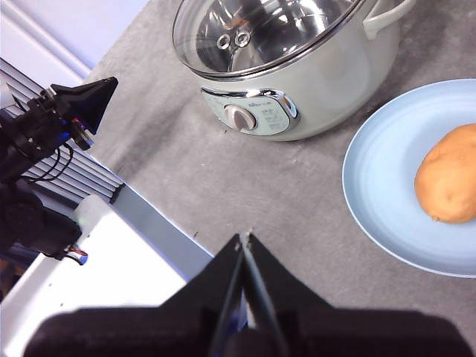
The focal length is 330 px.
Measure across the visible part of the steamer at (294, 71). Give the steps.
Real size ≈ 21.9 cm
Edge pixels: (192, 71), (389, 71)
Size in the image = 389 - 192 = 197 px
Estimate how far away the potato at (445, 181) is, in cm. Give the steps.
Real size ≈ 7.6 cm
Edge pixels: (445, 135), (445, 222)
Size in the image = 222 - 135 = 87 px
Distance = focal length * real size / size in the image = 330 * 7.6 / 87 = 28.8 cm
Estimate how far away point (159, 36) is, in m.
0.720
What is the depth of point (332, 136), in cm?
41.2
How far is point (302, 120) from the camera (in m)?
0.369
